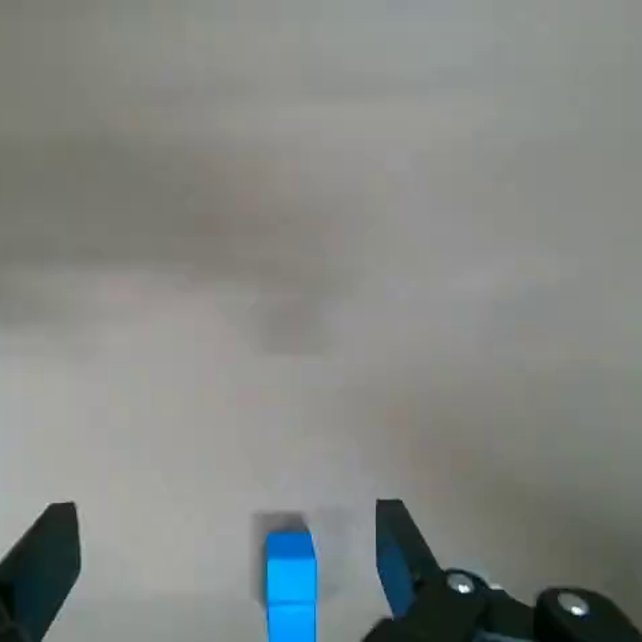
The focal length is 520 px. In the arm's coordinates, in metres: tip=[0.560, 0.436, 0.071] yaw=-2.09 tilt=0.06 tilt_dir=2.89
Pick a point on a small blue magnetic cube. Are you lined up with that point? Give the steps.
Small blue magnetic cube: pixel (292, 565)
Where the gripper would land: (237, 426)
Gap right in the picture ≈ 0.023 m
Gap up in the picture ≈ -0.054 m
Picture right, in the arm's axes = (cos(yaw), sin(yaw)) = (cos(-2.09), sin(-2.09)) = (-0.496, -0.868)
Picture up, in the arm's axes = (-sin(yaw), cos(yaw)) = (0.868, -0.496)
Move = gap right × picture right + gap up × picture up = 0.023 × (-0.496, -0.868) + (-0.054) × (0.868, -0.496) = (-0.058, 0.007) m
New position = tip + move = (0.560, 0.436) + (-0.058, 0.007) = (0.502, 0.443) m
Distance to move = √((-0.058)² + 0.007²) = 0.058 m
Lined up (within 0.02 m)? 0.058 ≥ 0.02, so no
